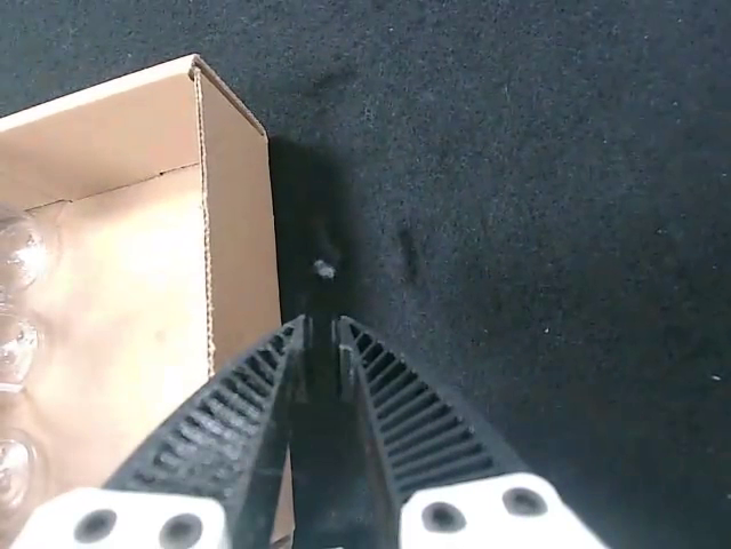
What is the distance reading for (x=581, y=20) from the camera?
0.598ft

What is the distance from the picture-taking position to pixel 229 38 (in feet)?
0.795

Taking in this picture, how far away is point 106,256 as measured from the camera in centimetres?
23.0

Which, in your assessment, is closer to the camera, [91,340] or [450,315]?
[450,315]

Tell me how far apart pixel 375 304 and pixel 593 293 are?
7.1 centimetres

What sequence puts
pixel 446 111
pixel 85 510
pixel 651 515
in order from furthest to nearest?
pixel 446 111, pixel 651 515, pixel 85 510

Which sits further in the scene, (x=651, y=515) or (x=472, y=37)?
(x=472, y=37)

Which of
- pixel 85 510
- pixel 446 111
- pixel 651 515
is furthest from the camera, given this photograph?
pixel 446 111

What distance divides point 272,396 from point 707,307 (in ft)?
0.413

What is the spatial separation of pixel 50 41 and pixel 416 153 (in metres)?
0.235

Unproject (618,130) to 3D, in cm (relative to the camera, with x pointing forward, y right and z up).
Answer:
(16.9, 8.4, 4.5)

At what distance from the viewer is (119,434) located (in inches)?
8.13

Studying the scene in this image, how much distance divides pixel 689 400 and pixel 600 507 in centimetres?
3.9

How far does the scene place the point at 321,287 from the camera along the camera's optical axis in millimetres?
193

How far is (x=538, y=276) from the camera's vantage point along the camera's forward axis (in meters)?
0.166

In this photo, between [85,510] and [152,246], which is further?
[152,246]

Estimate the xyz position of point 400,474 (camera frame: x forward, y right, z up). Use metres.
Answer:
(0.088, 0.007, -0.034)

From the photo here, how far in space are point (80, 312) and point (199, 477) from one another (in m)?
0.174

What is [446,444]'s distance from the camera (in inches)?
3.67

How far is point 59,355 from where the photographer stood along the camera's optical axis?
22.7 centimetres

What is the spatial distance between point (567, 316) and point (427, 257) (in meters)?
0.049

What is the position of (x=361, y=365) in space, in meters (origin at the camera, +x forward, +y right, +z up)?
(0.117, 0.001, -0.021)

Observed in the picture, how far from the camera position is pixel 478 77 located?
0.628ft
